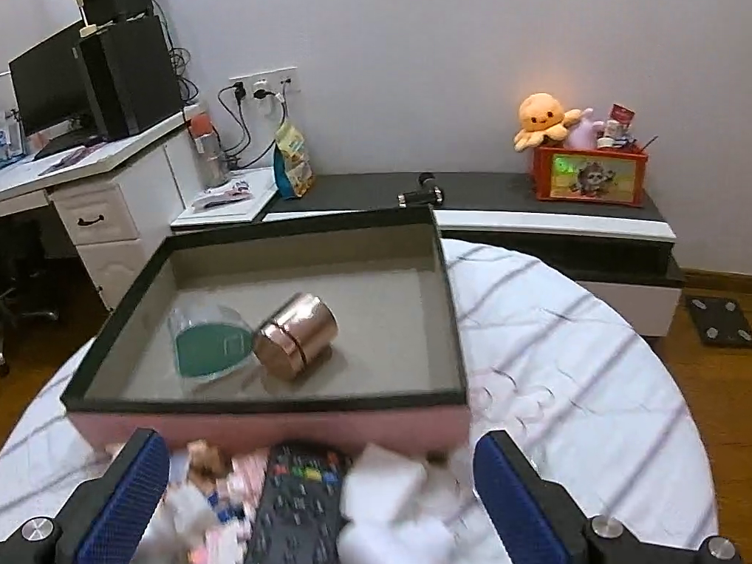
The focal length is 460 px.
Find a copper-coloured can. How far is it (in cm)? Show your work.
Location: (300, 328)
Opposite edges: (264, 365), (325, 304)
Apparent span = sqrt((325 - 264)**2 + (365 - 304)**2) = 86 px
Real span ~ 6.5 cm
Distance = focal length * real span / apparent span = 460 * 6.5 / 86 = 34.8 cm
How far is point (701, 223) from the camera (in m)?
1.141
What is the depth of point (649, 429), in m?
0.239
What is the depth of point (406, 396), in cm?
24.1
